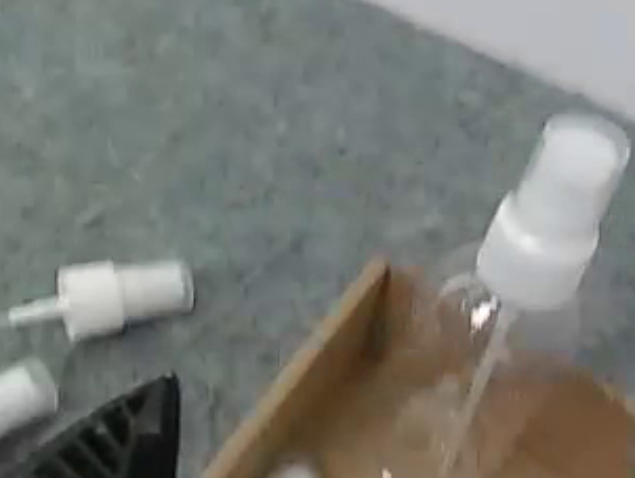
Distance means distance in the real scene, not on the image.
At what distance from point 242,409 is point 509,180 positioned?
152mm

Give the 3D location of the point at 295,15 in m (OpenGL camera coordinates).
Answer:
(-0.010, 0.102, -0.431)

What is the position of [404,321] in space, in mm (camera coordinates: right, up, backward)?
(28, -26, -306)

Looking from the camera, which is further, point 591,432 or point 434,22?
point 434,22

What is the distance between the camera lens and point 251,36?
420 mm

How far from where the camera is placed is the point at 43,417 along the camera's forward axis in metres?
0.293

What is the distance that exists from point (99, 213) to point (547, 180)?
195 mm

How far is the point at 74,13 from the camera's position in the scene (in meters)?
0.414

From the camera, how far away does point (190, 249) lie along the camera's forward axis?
0.344m

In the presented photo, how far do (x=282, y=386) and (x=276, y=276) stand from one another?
0.086m

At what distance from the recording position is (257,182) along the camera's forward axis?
1.208 ft

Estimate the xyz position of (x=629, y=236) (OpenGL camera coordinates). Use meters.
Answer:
(0.122, 0.001, -0.379)

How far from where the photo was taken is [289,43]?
1.375ft

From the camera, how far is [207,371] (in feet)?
1.026

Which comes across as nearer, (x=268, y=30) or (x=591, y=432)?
(x=591, y=432)

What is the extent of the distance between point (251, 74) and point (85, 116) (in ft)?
0.243

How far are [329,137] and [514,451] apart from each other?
14.6 cm

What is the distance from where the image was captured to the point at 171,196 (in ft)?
1.175

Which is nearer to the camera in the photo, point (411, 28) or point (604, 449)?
point (604, 449)

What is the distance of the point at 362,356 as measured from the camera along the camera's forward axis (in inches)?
12.56

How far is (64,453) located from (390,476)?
200mm
